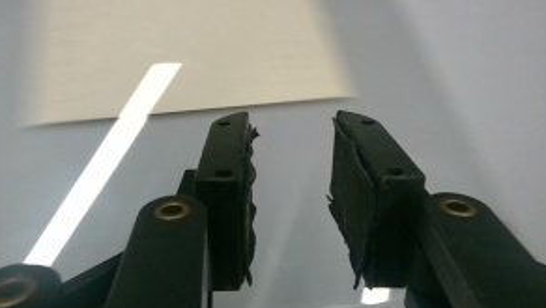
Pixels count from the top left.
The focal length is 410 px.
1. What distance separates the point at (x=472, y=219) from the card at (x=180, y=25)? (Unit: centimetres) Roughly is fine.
16
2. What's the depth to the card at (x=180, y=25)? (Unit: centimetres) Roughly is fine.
19
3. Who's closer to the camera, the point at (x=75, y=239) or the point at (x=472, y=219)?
point at (x=472, y=219)
